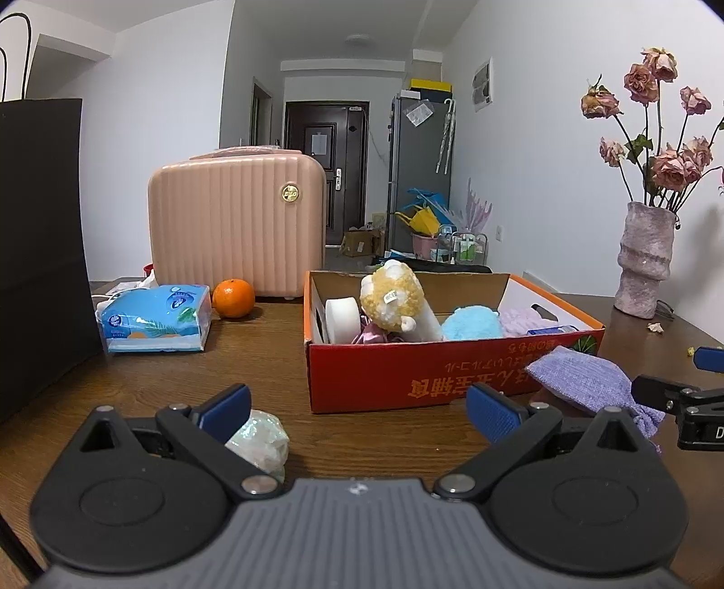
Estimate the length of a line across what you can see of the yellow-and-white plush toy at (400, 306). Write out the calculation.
Physical size ≈ 5.3 cm
Edge pixels: (372, 321), (424, 295)
Size in pixels = √((424 − 372)² + (321 − 295)²) = 58 px
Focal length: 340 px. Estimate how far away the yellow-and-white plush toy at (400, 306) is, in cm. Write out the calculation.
Depth = focal length × physical size / size in pixels = 340 × 5.3 / 58 = 31.1 cm
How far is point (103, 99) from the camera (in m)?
2.078
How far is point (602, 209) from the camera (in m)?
0.927
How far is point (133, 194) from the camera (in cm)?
243.5
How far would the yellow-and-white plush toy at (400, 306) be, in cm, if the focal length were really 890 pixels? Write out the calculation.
Depth = focal length × physical size / size in pixels = 890 × 5.3 / 58 = 81.3 cm
